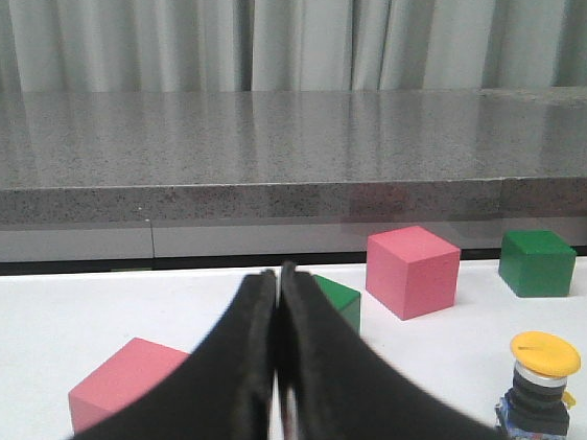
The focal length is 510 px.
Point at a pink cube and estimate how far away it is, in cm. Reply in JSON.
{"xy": [412, 262], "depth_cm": 44.5}
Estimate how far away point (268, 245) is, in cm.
55.3
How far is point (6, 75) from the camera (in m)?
1.146
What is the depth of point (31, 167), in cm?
58.1
